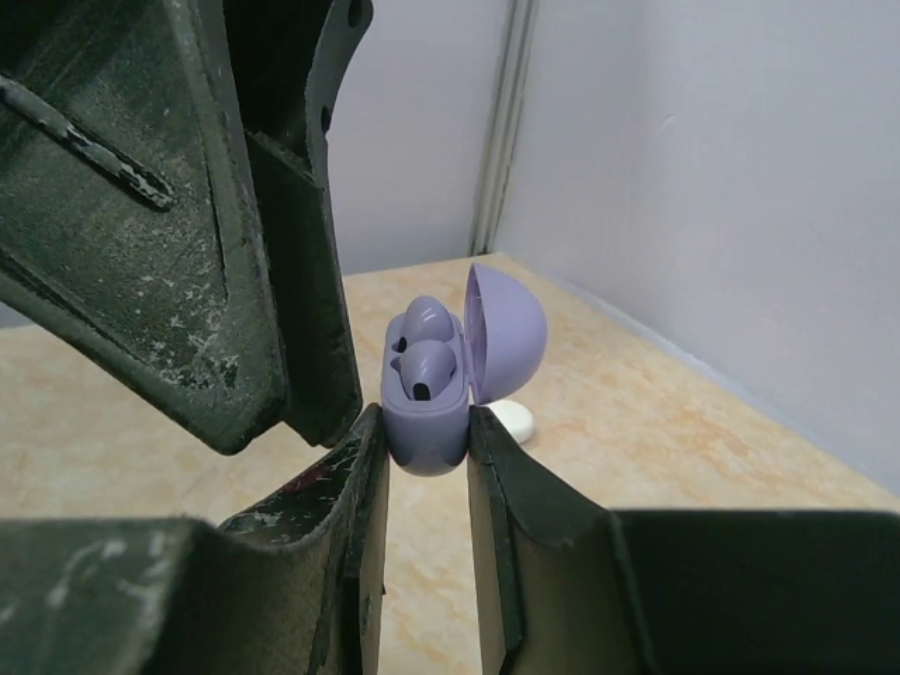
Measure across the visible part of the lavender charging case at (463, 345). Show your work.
Actual span ~ 4.7 cm
Endpoints: (388, 436), (517, 282)
Span in pixels = sqrt((517 - 388)**2 + (436 - 282)**2) = 201 px
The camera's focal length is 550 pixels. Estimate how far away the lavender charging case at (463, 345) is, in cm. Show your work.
Distance from the camera = focal length * actual span / span in pixels = 550 * 4.7 / 201 = 12.9 cm
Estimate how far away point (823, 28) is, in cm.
48.8
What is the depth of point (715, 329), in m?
0.635
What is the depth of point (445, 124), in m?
0.785
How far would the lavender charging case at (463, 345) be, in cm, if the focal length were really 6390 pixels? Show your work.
Distance from the camera = focal length * actual span / span in pixels = 6390 * 4.7 / 201 = 149.4 cm
